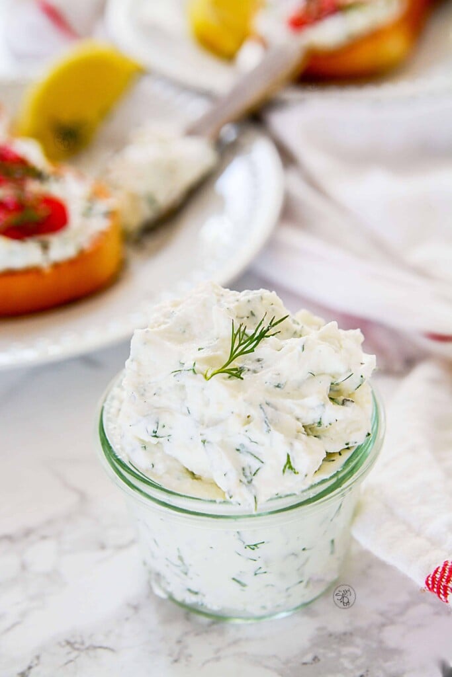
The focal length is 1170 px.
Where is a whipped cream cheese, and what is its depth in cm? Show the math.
Position in the image: (248, 406)
Edges: (122, 398), (370, 397)
Size in pixels = sqrt((370 - 122)^2 + (398 - 397)^2) = 248 px
True size ≈ 6.8 cm
Depth = focal length * true size / size in pixels = 1170 * 6.8 / 248 = 32.1 cm
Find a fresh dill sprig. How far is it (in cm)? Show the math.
Position in the image: (245, 345)
Edges: (209, 379), (286, 315)
Size in pixels = sqrt((286 - 209)^2 + (379 - 315)^2) = 100 px
True size ≈ 2.8 cm
Depth = focal length * true size / size in pixels = 1170 * 2.8 / 100 = 32.8 cm
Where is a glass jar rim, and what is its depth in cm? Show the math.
Position in the image: (228, 508)
Edges: (110, 473), (366, 473)
Size in pixels = 366 - 110 = 256 px
True size ≈ 7.1 cm
Depth = focal length * true size / size in pixels = 1170 * 7.1 / 256 = 32.4 cm
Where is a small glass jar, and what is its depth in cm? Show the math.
Position in the image: (238, 539)
Edges: (137, 525), (348, 543)
Size in pixels = sqrt((348 - 137)^2 + (543 - 525)^2) = 212 px
True size ≈ 6.1 cm
Depth = focal length * true size / size in pixels = 1170 * 6.1 / 212 = 33.7 cm
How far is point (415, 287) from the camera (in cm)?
45.3
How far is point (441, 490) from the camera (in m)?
0.36
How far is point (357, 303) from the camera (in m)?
0.46
